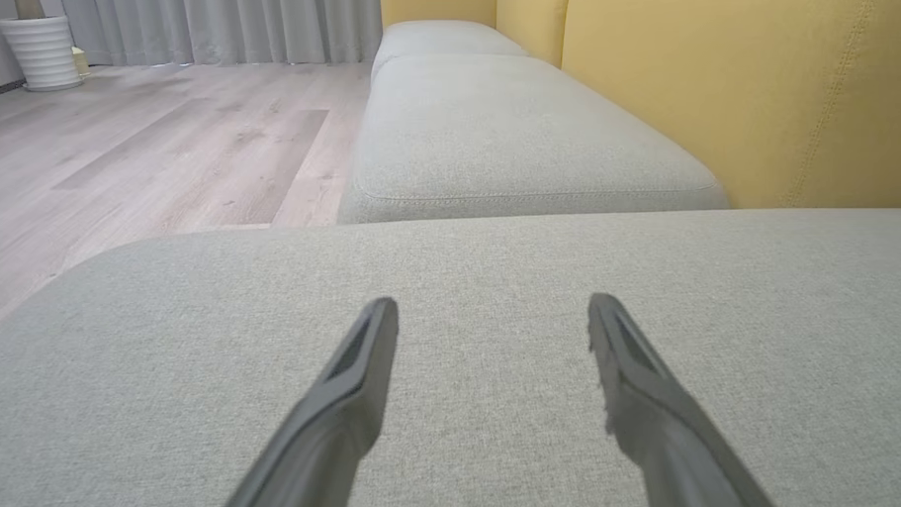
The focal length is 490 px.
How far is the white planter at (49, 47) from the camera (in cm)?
250.8
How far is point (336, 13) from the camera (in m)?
3.35
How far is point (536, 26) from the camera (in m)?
1.79
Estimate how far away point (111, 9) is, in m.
3.09
